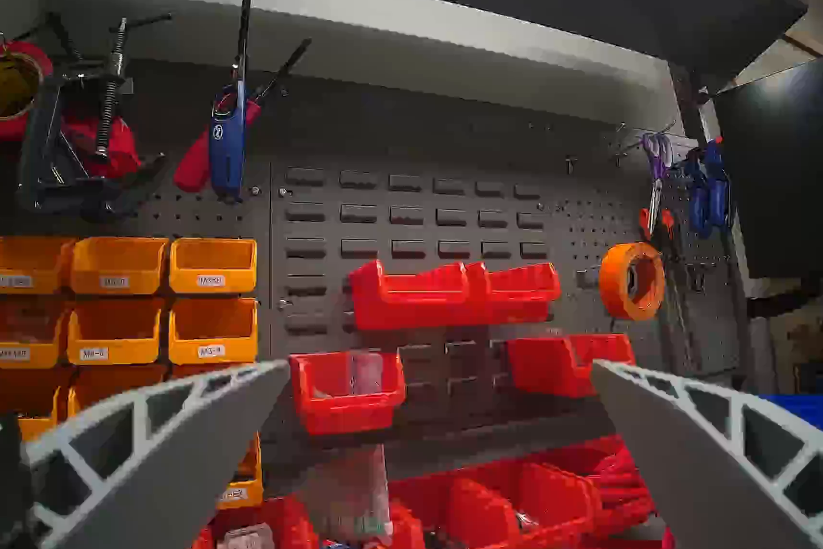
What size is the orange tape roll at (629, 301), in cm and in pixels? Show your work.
Actual span ≈ 11.3 cm
Opposite edges: (631, 243), (631, 319)
Span in the image = 319 − 243 = 76 px
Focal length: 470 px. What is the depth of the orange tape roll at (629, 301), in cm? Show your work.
Depth = focal length × actual span ÷ span in the image = 470 × 11.3 ÷ 76 = 69.9 cm
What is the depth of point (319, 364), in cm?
56.5
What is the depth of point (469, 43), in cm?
96.2
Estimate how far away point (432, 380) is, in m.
0.65
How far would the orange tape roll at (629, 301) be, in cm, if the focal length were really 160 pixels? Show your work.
Depth = focal length × actual span ÷ span in the image = 160 × 11.3 ÷ 76 = 23.8 cm
